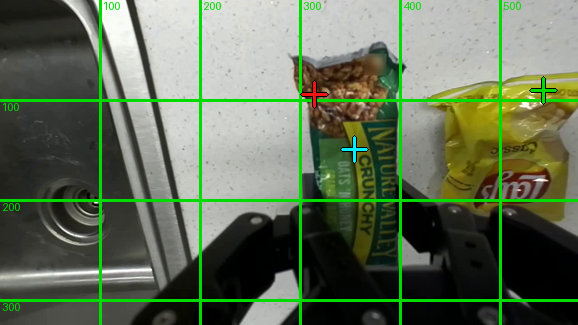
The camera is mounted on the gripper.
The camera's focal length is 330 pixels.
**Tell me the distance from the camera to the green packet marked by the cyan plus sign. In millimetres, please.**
144 millimeters.

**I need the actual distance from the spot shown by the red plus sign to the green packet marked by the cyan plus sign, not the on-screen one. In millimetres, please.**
30 millimeters.

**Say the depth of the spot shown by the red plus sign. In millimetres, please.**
145 millimeters.

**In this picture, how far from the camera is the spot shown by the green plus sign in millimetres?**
272 millimeters.

